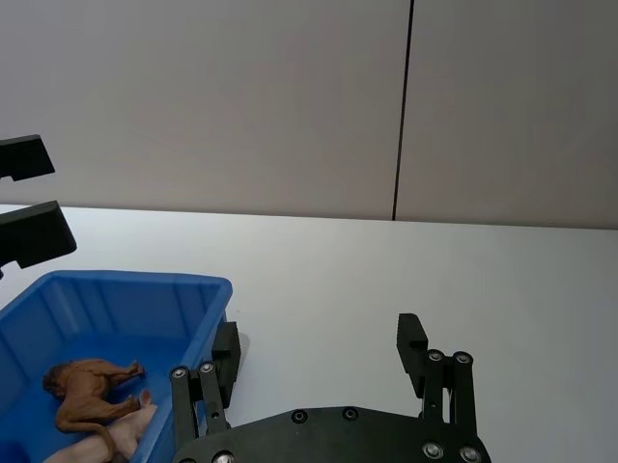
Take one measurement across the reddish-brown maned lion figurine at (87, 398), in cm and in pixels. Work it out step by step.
Actual span ≈ 5.5 cm
Edge pixels: (70, 431), (107, 361)
Span in the image = √((107 − 70)² + (431 − 361)²) = 79 px
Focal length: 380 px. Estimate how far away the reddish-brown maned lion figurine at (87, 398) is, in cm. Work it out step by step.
Depth = focal length × actual span / span in the image = 380 × 5.5 / 79 = 26.5 cm
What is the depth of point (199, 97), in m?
0.511
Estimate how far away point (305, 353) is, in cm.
35.1
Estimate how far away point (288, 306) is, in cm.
40.7
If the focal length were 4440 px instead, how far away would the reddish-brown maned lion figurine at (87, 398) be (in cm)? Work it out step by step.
Depth = focal length × actual span / span in the image = 4440 × 5.5 / 79 = 309.1 cm
